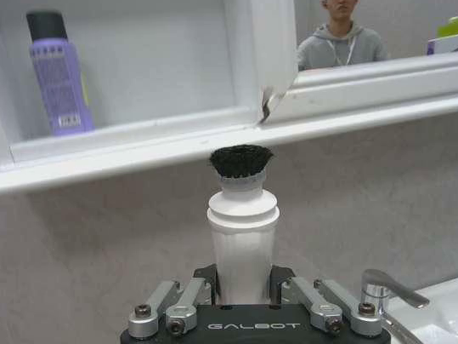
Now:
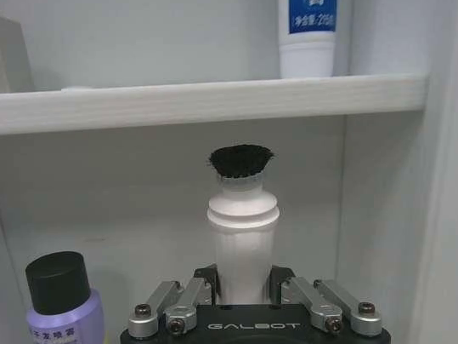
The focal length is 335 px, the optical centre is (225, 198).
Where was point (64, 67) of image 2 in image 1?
out of view
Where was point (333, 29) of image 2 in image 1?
out of view
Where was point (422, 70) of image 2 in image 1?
out of view
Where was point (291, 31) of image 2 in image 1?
out of view
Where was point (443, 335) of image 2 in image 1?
[268, 18]
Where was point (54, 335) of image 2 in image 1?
[48, 47]
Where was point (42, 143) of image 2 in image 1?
out of view
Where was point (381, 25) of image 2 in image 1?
out of view
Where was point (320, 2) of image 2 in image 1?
out of view
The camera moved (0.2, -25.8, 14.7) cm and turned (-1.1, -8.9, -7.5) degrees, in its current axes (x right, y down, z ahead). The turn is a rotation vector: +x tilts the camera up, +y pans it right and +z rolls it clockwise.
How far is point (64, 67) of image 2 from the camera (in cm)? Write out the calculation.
Same point in image 1: out of view, so can't triangulate
Depth by eye ≈ 21.8 cm
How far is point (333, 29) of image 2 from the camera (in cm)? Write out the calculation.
Same point in image 1: out of view, so can't triangulate
Depth by eye ≈ 19.0 cm
